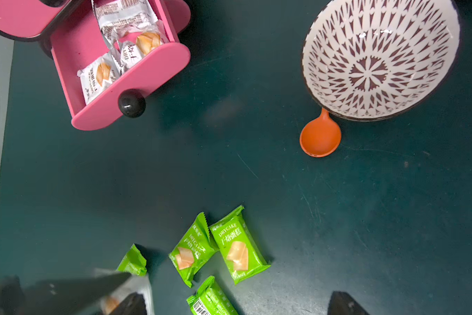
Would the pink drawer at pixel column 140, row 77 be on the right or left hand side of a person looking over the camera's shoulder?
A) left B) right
A) left
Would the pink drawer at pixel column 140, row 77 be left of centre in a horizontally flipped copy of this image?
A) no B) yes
A) no
